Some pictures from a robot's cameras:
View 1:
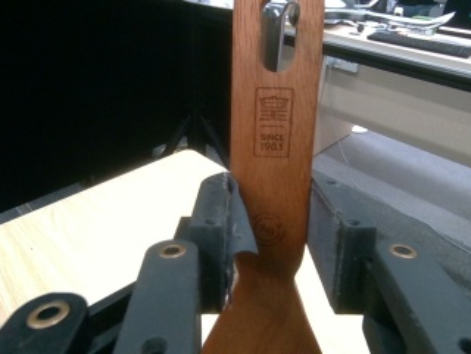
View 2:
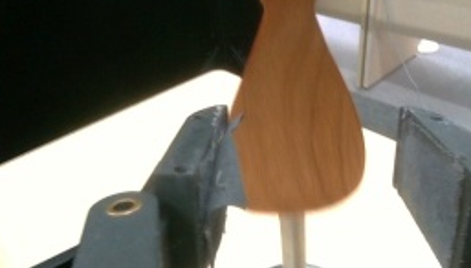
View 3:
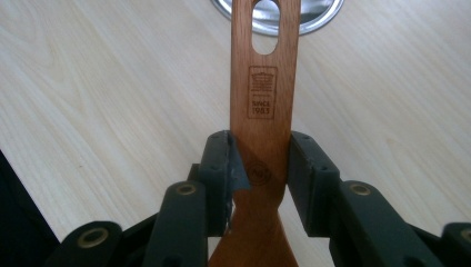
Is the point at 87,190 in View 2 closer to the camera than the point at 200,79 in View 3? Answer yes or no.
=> No
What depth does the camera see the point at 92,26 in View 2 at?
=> Roughly 1204 mm
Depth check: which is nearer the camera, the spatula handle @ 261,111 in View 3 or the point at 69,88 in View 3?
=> The spatula handle @ 261,111 in View 3
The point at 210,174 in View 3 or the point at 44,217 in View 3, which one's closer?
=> The point at 210,174 in View 3
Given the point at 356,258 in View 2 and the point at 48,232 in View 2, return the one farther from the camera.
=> The point at 48,232 in View 2
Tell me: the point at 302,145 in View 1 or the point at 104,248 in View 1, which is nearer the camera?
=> The point at 302,145 in View 1
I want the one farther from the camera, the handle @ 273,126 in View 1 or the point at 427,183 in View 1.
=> The point at 427,183 in View 1
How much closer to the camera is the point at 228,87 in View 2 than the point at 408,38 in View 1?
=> 939 mm
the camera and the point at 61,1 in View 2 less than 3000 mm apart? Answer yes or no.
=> Yes
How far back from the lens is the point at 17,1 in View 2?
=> Roughly 1018 mm
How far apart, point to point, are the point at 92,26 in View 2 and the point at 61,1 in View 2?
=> Roughly 120 mm
